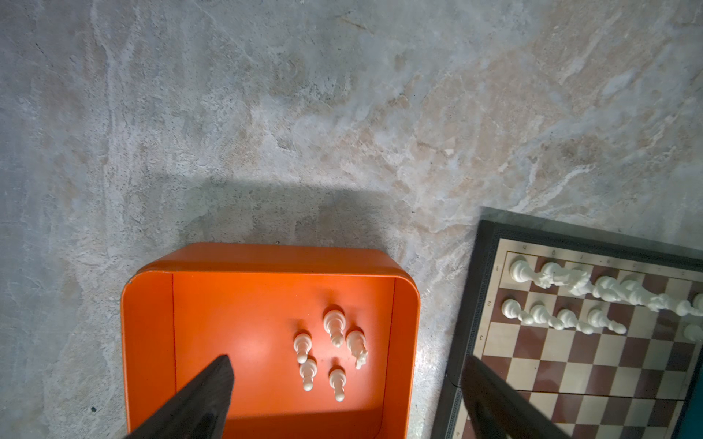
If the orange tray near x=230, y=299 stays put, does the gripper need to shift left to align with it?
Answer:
Yes.
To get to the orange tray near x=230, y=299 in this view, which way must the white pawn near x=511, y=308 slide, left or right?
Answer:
Left.
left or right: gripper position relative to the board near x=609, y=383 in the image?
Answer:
Left.
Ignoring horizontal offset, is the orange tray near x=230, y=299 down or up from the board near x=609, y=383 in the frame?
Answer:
Up.
